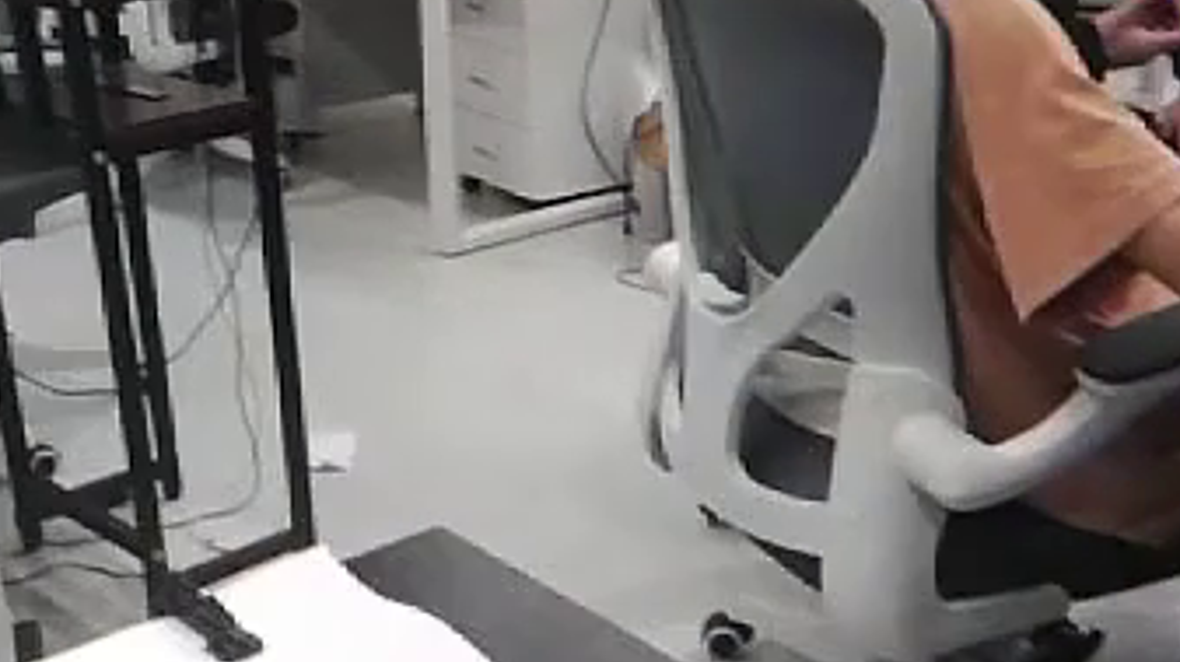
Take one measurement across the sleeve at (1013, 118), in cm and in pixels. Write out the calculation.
Real span ≈ 19.8 cm
Endpoints: (953, 40), (1119, 253)
Span in pixels = √((1119 − 953)² + (253 − 40)²) = 270 px
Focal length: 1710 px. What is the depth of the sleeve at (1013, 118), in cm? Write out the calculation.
Distance from the camera = focal length × real span / span in pixels = 1710 × 19.8 / 270 = 125.4 cm
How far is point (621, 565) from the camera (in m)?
2.416
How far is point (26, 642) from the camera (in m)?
2.262
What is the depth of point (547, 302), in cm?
344.7
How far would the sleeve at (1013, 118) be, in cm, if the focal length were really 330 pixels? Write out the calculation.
Distance from the camera = focal length × real span / span in pixels = 330 × 19.8 / 270 = 24.2 cm
